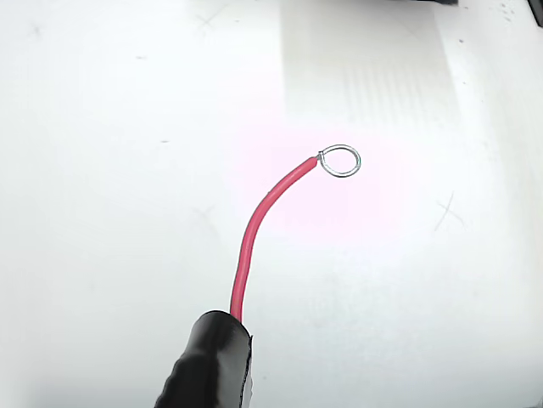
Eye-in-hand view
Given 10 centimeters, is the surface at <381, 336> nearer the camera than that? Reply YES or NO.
NO.

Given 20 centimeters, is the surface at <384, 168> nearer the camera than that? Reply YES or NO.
NO.

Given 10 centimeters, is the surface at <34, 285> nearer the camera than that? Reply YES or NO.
NO.

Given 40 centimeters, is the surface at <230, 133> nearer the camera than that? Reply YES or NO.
YES.

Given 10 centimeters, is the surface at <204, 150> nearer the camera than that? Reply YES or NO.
NO.

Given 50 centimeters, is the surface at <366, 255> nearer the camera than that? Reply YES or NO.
YES.

